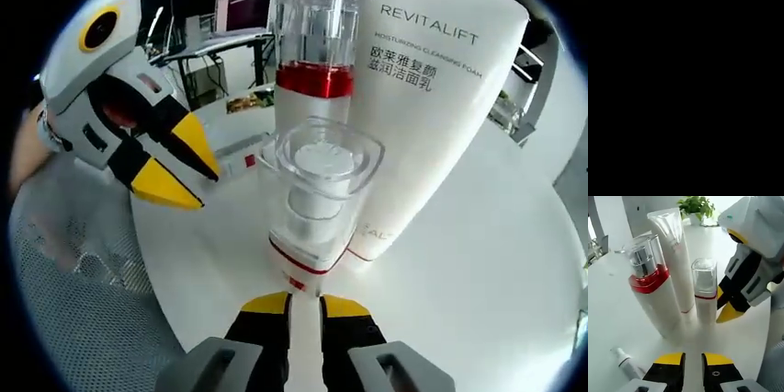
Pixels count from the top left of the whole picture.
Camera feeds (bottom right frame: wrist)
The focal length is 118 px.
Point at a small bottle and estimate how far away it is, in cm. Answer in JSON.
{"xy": [704, 295], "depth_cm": 14.4}
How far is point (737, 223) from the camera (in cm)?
9.0
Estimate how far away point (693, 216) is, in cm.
89.6
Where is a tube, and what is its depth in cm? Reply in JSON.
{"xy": [675, 258], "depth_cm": 13.0}
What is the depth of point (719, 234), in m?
0.64
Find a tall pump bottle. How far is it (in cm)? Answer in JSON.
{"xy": [651, 286], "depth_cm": 10.8}
